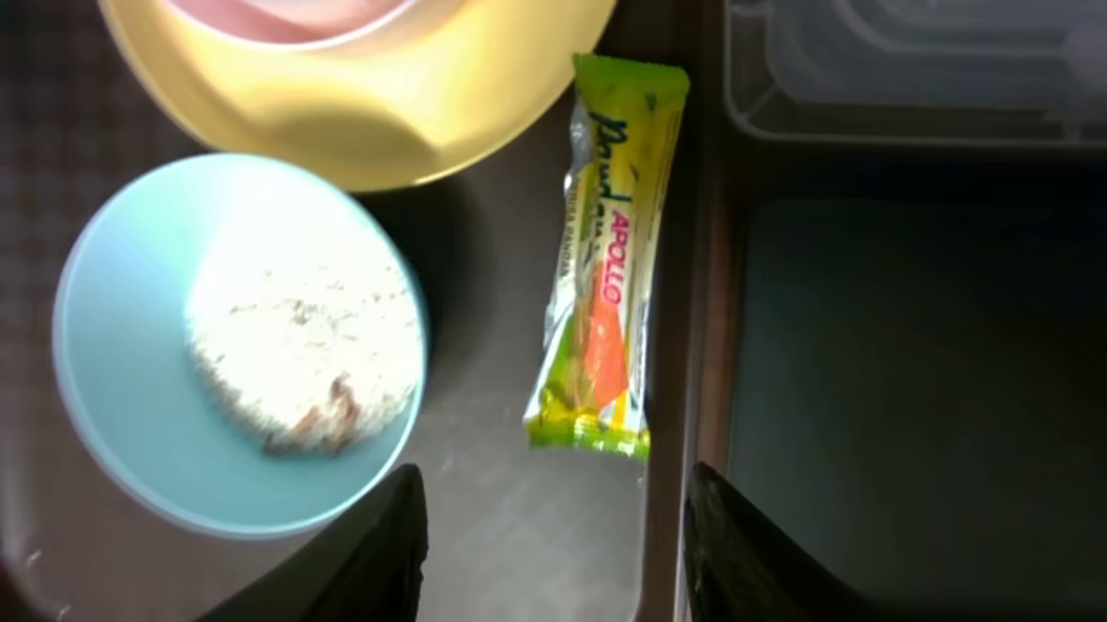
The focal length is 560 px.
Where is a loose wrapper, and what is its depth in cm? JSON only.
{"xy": [602, 260], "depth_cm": 18.2}
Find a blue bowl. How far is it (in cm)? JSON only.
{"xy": [120, 346], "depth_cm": 18.7}
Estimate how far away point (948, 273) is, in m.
0.195
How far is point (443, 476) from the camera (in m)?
0.218
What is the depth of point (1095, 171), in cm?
18.3
